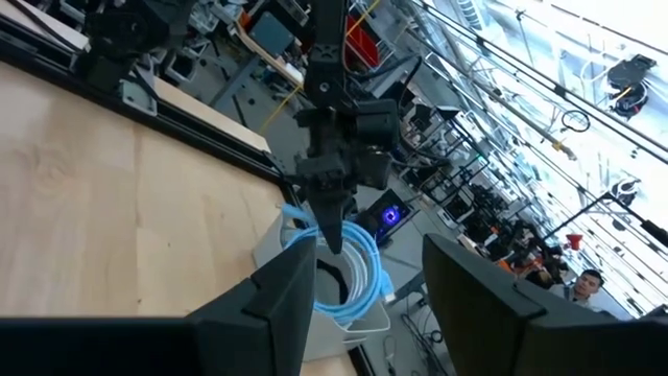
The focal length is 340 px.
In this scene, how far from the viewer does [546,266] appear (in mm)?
2927

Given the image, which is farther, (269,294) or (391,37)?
(391,37)

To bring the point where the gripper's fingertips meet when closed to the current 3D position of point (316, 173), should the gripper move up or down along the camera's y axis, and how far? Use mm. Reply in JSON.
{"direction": "up", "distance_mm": 36}

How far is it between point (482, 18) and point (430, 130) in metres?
1.860

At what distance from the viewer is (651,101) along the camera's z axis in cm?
347.2

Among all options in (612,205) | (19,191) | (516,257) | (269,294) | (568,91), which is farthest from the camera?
(568,91)

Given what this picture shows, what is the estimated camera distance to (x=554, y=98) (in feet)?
14.117

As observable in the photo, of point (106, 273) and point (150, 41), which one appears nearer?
point (106, 273)

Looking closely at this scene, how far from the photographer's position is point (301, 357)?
0.083 metres

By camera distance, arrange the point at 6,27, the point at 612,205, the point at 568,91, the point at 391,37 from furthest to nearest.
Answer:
the point at 391,37 > the point at 568,91 > the point at 612,205 > the point at 6,27

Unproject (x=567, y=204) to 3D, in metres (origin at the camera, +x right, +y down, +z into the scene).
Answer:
(2.859, 0.193, 4.166)

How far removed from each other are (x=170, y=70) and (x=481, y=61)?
4.453 meters

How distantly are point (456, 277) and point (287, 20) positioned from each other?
89.39 inches

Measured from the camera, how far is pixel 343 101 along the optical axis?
0.450 m

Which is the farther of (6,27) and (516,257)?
(516,257)

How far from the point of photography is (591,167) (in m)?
4.119

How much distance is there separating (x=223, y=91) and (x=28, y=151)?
2.323 metres

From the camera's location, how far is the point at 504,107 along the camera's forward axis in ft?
15.738

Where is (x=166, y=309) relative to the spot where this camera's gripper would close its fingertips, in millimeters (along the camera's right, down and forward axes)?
(-180, 101, 224)

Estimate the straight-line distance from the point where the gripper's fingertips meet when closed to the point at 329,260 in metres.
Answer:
0.438

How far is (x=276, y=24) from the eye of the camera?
203.8cm

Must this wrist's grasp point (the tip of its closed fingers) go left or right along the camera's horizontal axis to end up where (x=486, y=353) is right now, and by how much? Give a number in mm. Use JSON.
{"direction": "right", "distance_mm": 20}

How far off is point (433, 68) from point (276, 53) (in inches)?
141.19

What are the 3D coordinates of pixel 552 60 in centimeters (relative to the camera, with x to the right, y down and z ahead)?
(274.3, -163.6, 426.2)

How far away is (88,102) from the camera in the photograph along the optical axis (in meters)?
0.456

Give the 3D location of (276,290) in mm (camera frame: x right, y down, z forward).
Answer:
(-12, 21, 68)

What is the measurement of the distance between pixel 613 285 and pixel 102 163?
4.669 meters
